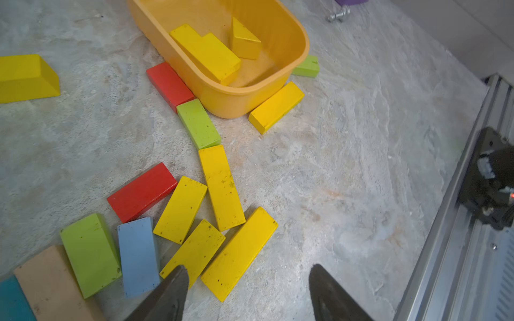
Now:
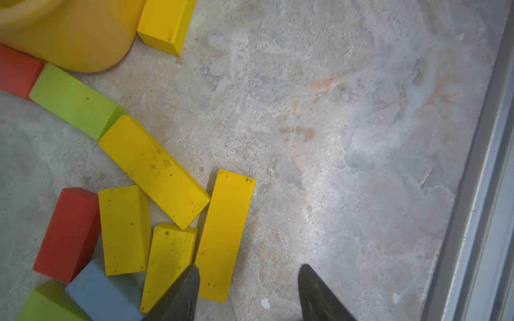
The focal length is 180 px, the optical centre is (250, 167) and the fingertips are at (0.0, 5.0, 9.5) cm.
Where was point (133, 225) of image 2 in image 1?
[191, 209]
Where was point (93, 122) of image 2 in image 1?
[203, 139]
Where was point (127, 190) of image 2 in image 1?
[200, 185]
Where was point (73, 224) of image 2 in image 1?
[153, 186]
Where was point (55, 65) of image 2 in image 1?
[200, 101]
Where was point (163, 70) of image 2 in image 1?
[250, 136]
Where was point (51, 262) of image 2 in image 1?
[122, 202]
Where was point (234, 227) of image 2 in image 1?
[252, 249]
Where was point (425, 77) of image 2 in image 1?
[389, 223]
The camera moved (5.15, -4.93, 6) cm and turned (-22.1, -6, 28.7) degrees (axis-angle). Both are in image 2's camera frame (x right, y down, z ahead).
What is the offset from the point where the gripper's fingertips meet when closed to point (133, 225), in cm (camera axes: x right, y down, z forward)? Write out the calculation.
In image 1: (191, 209)
Lens distortion: small
Corrected for the turn = (191, 209) rotated by (22.1, 6, -28.7) degrees = (222, 159)
Parallax in x = 222 - 133 = 89 px
Pixels from centre = 222 - 250 = -28 px
Depth = (focal length * move right - pixels from centre * move ahead) / parallax = (180 * 5.15 - (-28) * 6) / 89 = (927 - (-168)) / 89 = 1095 / 89 = 12.3 cm
Right of the camera ~ -7.9 cm
Down from the camera ~ 3.7 cm
From the fingertips = (right, down, depth) - fingertips = (-7.9, 3.7, 12.3) - (0.0, 5.0, 9.5) = (-7.9, -1.3, 2.8) cm
Between the fingers? no
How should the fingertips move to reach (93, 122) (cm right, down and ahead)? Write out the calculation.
In image 1: (203, 139)
Lens distortion: small
Corrected for the turn = (203, 139) rotated by (22.1, 6, -28.7) degrees = (191, 90)
Parallax in x = 191 - 93 = 98 px
Pixels from centre = 191 - 250 = -59 px
Depth = (focal length * move right - pixels from centre * move ahead) / parallax = (180 * 5.15 - (-59) * 6) / 98 = (927 - (-354)) / 98 = 1281 / 98 = 13.1 cm
Right of the camera ~ -11.4 cm
Down from the camera ~ -3.1 cm
From the fingertips = (right, down, depth) - fingertips = (-11.4, -3.1, 13.1) - (0.0, 5.0, 9.5) = (-11.4, -8.1, 3.6) cm
Between the fingers? no
